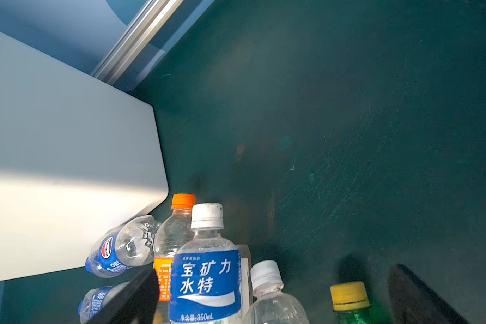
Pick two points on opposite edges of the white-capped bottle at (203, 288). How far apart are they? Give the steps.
Physical span ≈ 5.7 cm
Opposite edges: (170, 288), (239, 288)
Apparent span = 239 − 170 = 69 px
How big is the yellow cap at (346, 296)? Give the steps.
Physical span ≈ 2.9 cm
Opposite edges: (332, 299), (366, 293)
Apparent span = √((366 − 332)² + (299 − 293)²) = 35 px
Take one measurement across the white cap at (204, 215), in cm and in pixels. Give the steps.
Physical span ≈ 2.9 cm
Opposite edges: (191, 216), (222, 215)
Apparent span = √((222 − 191)² + (216 − 215)²) = 31 px
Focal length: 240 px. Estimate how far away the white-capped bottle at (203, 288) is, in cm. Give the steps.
Depth = focal length × physical span / apparent span = 240 × 5.7 / 69 = 19.8 cm
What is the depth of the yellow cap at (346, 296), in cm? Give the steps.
Depth = focal length × physical span / apparent span = 240 × 2.9 / 35 = 19.9 cm
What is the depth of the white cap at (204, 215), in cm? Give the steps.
Depth = focal length × physical span / apparent span = 240 × 2.9 / 31 = 22.5 cm
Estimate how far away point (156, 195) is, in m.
0.367
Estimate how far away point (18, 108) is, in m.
0.262
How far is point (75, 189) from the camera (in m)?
0.278
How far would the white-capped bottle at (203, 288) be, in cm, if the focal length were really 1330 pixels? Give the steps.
Depth = focal length × physical span / apparent span = 1330 × 5.7 / 69 = 109.9 cm
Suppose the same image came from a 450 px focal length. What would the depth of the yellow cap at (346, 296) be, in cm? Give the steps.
Depth = focal length × physical span / apparent span = 450 × 2.9 / 35 = 37.3 cm
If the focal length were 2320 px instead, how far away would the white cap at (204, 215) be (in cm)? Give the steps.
Depth = focal length × physical span / apparent span = 2320 × 2.9 / 31 = 217.0 cm
